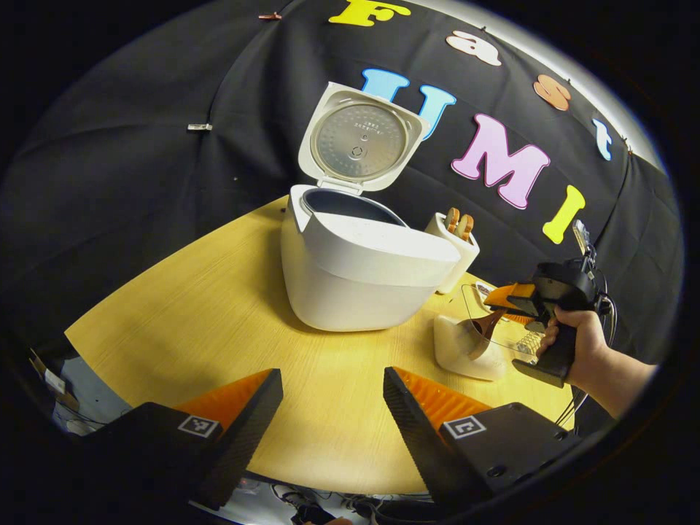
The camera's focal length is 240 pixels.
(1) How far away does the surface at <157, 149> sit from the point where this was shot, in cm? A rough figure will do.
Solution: 46 centimeters
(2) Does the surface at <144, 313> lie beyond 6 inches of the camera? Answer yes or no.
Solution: Yes
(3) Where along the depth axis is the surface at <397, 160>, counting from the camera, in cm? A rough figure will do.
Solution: 47 centimeters
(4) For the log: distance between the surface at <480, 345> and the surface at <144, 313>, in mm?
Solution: 544 millimeters
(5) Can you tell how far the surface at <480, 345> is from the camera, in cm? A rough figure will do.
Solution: 35 centimeters
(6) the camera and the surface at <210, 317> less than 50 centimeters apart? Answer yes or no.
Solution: Yes
